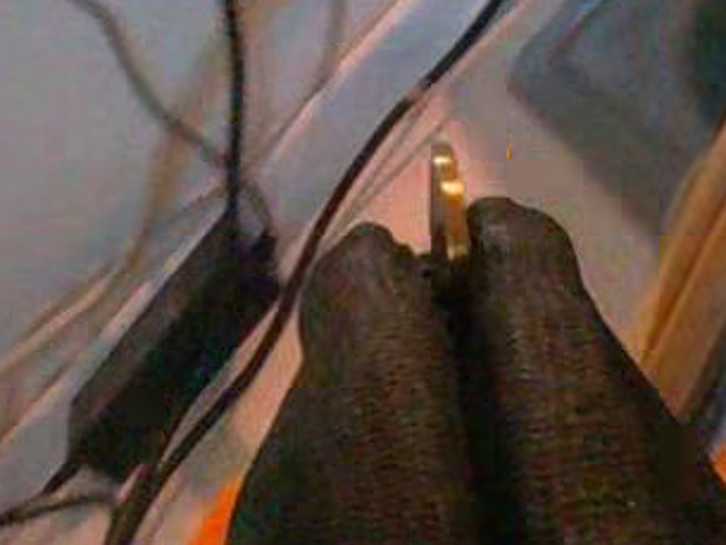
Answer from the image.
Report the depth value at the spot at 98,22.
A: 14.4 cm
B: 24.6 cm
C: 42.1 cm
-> C
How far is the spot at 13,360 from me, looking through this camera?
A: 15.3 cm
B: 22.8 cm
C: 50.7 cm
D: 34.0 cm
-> C
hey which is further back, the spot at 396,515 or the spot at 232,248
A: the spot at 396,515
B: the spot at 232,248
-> B
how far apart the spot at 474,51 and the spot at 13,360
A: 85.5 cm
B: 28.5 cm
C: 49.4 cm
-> B
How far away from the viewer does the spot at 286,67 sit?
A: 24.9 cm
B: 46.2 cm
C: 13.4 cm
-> B
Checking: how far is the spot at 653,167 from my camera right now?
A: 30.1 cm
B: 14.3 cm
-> A
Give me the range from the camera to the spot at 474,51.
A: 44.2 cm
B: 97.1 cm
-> A
